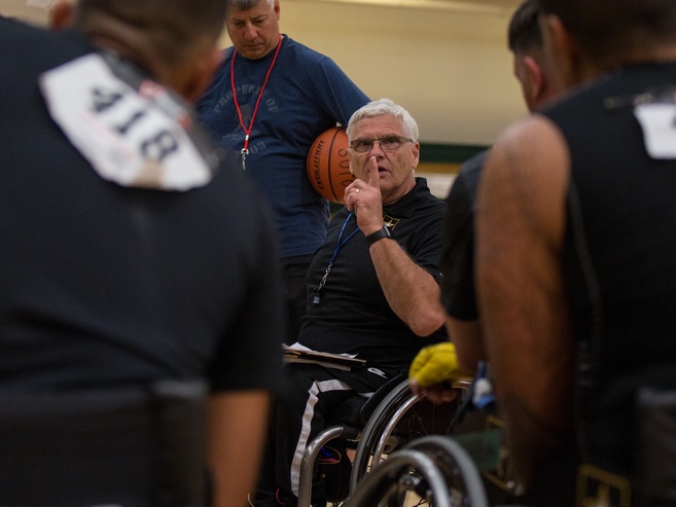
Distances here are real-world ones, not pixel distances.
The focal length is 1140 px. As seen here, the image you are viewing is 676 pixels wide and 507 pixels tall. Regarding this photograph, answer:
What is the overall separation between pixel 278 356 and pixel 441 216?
2.08m

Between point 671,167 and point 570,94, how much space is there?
16 centimetres

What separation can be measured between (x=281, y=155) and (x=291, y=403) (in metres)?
1.07

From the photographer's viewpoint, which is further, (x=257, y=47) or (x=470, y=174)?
(x=257, y=47)

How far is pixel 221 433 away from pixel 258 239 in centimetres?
24

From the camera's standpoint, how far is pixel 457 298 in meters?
1.86

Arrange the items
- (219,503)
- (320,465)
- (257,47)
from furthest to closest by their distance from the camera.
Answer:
1. (257,47)
2. (320,465)
3. (219,503)

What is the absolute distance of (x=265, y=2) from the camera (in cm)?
388

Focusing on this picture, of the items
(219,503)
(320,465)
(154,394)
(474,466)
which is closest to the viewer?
(154,394)

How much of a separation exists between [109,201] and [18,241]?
0.10 metres

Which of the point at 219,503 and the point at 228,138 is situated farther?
the point at 228,138

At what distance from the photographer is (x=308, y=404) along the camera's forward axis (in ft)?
10.3

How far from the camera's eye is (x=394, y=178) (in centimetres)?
346

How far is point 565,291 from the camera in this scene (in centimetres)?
143

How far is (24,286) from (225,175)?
0.27 meters

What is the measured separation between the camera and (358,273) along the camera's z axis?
3.38 m

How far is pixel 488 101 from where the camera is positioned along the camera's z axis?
30.0 ft

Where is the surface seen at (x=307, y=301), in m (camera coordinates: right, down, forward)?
(-0.10, 0.15, 3.55)

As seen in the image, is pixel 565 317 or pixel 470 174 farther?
pixel 470 174

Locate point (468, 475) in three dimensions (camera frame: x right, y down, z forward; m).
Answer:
(0.19, 0.32, 1.68)

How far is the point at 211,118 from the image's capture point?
4.06m

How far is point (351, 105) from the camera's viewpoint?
3942 millimetres

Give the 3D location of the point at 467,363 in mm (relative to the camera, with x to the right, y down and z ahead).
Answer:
(217, 184, 1928)
